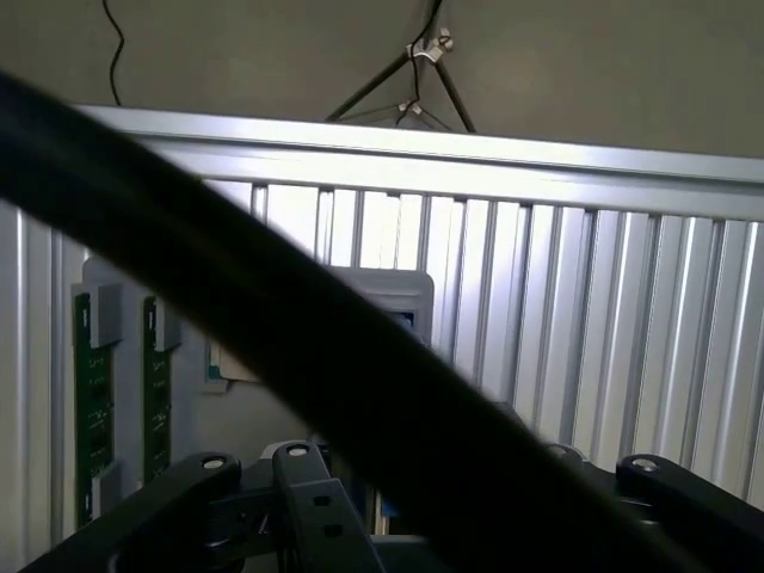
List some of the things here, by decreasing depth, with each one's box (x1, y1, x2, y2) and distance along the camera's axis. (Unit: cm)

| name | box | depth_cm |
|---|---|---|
| black tripod | [326, 29, 476, 133] | 72.1 |
| corrugated metal panel | [0, 110, 764, 571] | 28.7 |
| green circuit board | [142, 296, 172, 483] | 26.0 |
| green circuit board | [74, 294, 113, 526] | 25.6 |

